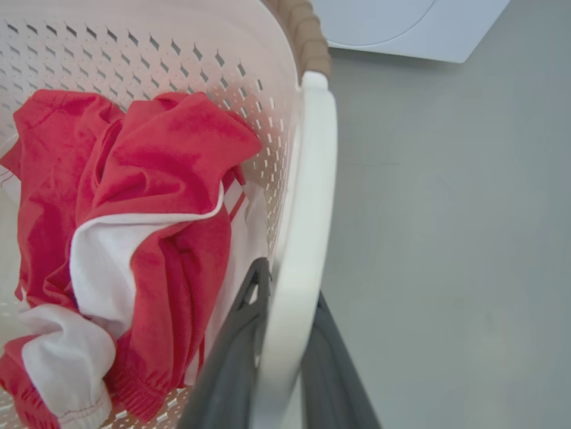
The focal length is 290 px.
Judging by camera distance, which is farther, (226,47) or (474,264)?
(474,264)

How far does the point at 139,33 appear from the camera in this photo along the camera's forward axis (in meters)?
0.169

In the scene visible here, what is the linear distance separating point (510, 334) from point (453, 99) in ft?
0.687

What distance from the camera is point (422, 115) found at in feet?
0.908

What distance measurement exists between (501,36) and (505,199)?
0.166 m

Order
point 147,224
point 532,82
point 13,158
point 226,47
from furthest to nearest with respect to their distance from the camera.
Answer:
1. point 532,82
2. point 13,158
3. point 226,47
4. point 147,224

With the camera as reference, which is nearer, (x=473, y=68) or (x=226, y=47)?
(x=226, y=47)

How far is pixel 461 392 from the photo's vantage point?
0.219 meters

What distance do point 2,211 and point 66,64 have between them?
12.7cm

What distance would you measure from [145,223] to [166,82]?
0.111 meters

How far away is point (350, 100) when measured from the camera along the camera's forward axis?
27.9 centimetres

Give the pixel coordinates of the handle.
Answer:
(312,179)

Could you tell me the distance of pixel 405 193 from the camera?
0.850 feet

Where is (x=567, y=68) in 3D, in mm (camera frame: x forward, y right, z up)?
(287, 270, 139)

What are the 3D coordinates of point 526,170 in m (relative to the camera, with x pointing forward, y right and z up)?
(0.262, 0.211, 0.039)

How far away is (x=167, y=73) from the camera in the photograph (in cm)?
18.4

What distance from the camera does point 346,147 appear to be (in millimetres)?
268

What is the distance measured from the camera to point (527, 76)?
0.285 m
